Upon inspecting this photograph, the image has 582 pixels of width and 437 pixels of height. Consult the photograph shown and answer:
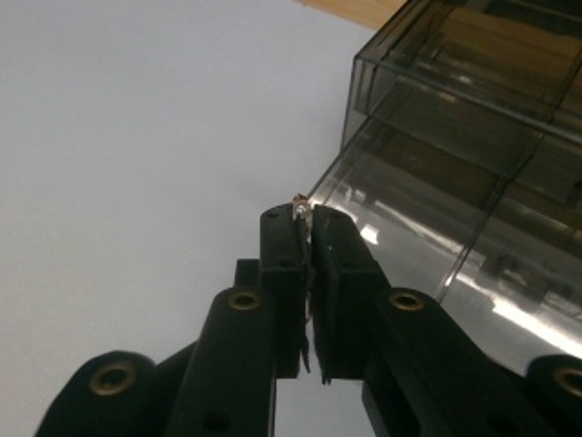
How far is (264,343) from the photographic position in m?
0.062

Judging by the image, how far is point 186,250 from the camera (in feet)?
0.792

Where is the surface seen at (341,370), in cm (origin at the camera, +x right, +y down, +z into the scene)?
(1.0, 3.1, 8.2)

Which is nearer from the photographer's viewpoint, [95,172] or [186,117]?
[95,172]

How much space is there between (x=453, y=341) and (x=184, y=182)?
0.230 metres

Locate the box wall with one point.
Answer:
(461, 182)

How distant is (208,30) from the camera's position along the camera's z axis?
350 millimetres

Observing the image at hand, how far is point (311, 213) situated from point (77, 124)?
266 millimetres

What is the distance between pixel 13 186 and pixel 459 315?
0.989 feet

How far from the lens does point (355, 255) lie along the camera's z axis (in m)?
0.082

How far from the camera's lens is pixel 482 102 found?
159 mm

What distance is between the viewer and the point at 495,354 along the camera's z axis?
8.33 inches

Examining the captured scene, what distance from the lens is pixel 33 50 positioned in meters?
0.342

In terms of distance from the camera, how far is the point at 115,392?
2.12 inches

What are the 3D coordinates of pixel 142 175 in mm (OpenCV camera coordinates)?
(-104, -30, 270)

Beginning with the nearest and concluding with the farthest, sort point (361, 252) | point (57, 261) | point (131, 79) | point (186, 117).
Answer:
point (361, 252) < point (57, 261) < point (186, 117) < point (131, 79)

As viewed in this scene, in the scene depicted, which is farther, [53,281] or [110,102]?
[110,102]

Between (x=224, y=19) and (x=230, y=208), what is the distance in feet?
0.671
